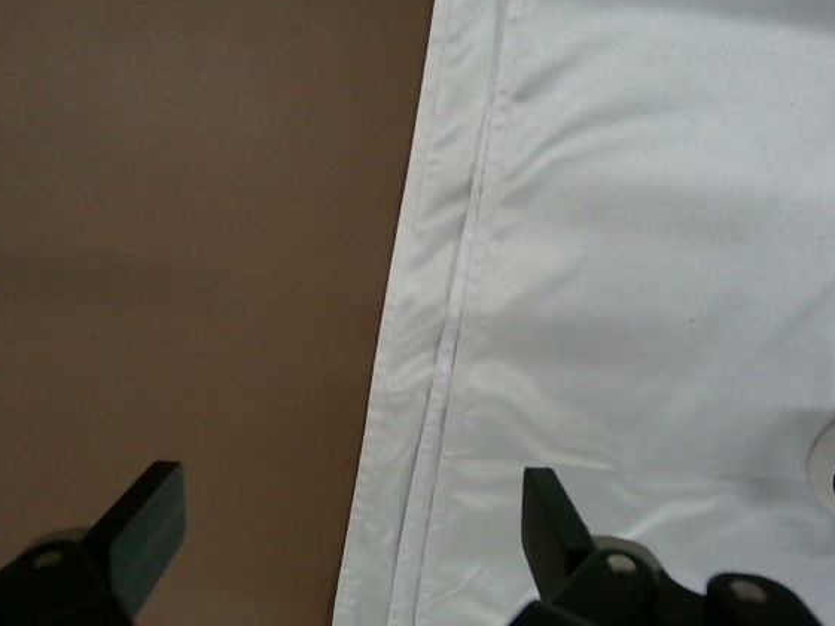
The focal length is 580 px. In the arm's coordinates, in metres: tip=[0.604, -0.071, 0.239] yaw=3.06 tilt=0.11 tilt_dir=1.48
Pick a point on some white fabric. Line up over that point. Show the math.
White fabric: pixel (621, 307)
Spot straight below the gripper: (375, 296)
Gap right in the picture ≈ 0.171 m
Gap up in the picture ≈ -0.011 m
Picture right, in the arm's axes = (cos(yaw), sin(yaw)) = (cos(3.06), sin(3.06)) = (-0.997, 0.082)
Picture up, in the arm's axes = (-sin(yaw), cos(yaw)) = (-0.082, -0.997)
Move = gap right × picture right + gap up × picture up = 0.171 × (-0.997, 0.082) + (-0.011) × (-0.082, -0.997) = (-0.170, 0.025) m
Goal = tip + move = (0.604, -0.071) + (-0.170, 0.025) = (0.434, -0.046) m
Length of the move = √((-0.170)² + 0.025²) = 0.172 m
Lined up before the move (within 0.02 m)? 0.172 ≥ 0.02, so no
